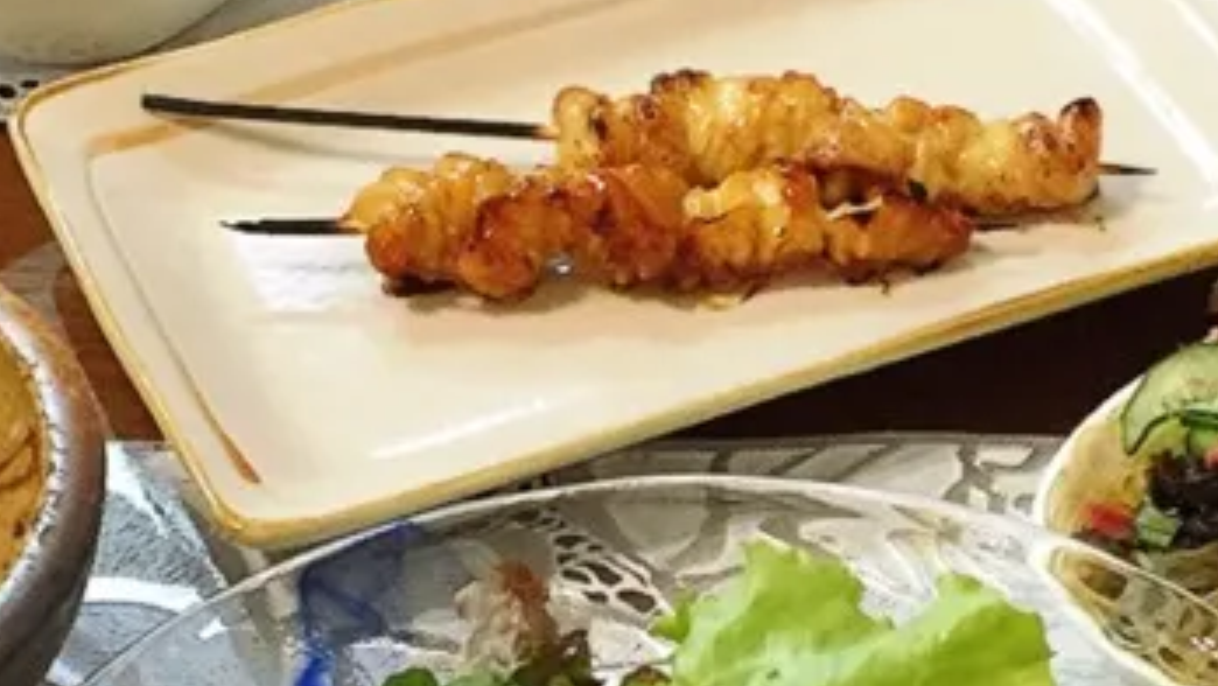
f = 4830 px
> How far off is pixel (638, 390) from whoever took this picture in mm? Digits only.
775
> camera to the grilled chicken skewer seen at (771, 131) distance pls
(in mm) Digits only.
807
> Find the distance between the white rectangular plate seen at (631, 12) and the camera. (in mm) Digits only.
852
> Which has the lower depth value, pixel (243, 666) or pixel (8, 19)?
pixel (243, 666)
